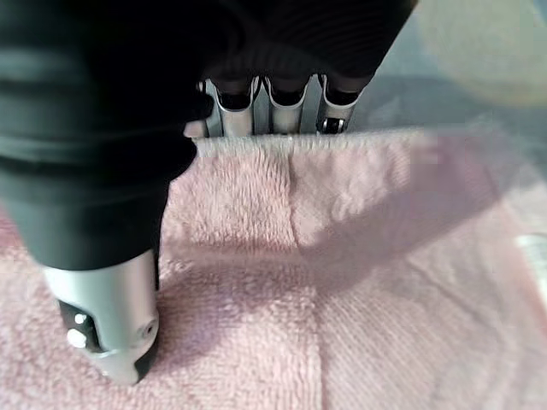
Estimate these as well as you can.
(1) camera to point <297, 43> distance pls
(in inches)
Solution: around 2.8 in
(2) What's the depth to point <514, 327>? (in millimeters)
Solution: around 137 mm
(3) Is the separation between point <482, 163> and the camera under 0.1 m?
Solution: no
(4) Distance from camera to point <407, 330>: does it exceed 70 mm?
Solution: yes
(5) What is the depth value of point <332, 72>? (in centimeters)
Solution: around 9.0 cm
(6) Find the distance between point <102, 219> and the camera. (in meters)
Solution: around 0.061 m
